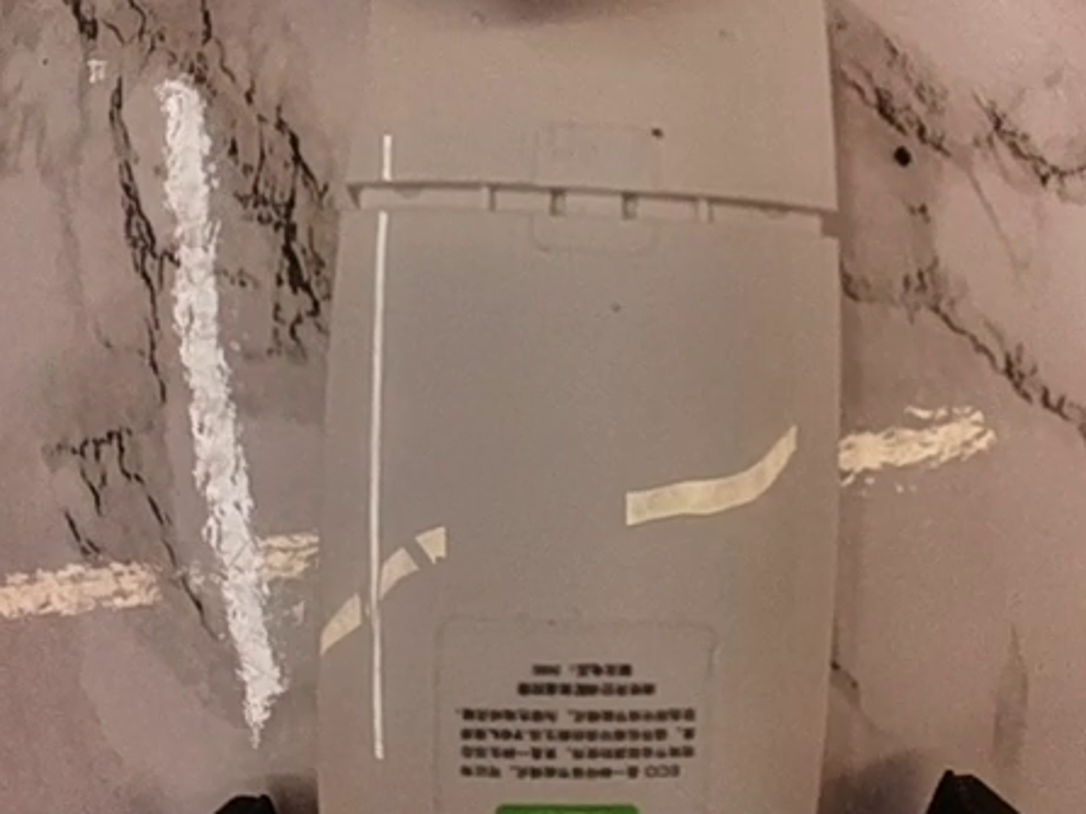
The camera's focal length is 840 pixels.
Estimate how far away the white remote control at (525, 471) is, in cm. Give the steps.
Physical size ≈ 5.7 cm
Edges: (324, 471), (836, 471)
Size in pixels = 836 − 324 = 512 px
Depth = focal length × physical size / size in pixels = 840 × 5.7 / 512 = 9.4 cm
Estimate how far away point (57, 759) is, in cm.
9.4
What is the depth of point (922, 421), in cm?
10.5
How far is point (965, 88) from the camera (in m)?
0.109
